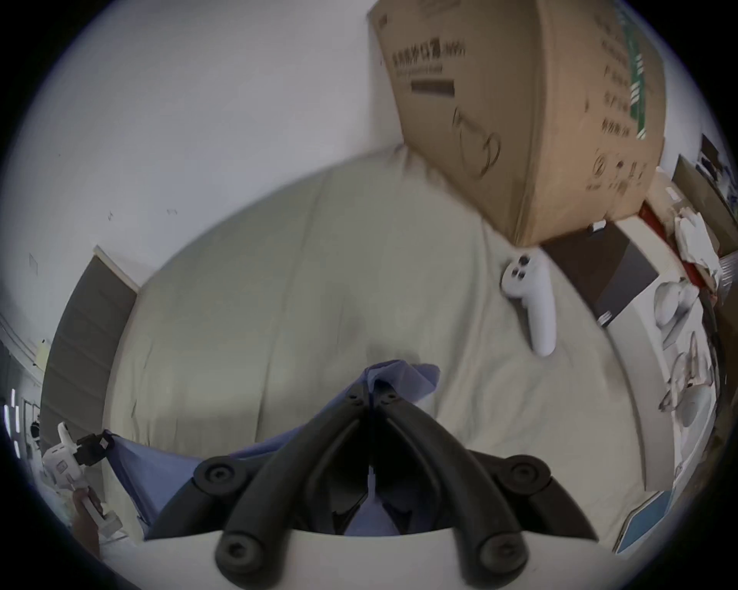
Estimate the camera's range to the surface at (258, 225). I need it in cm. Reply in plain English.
The range from the camera to the surface at (258, 225) is 53.4 centimeters.
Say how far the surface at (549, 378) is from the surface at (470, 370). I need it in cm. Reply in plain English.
As the crow flies, the surface at (549, 378) to the surface at (470, 370) is 9.5 centimeters.
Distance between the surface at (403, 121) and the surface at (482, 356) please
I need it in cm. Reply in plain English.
The surface at (482, 356) lies at a distance from the surface at (403, 121) of about 71.1 centimeters.
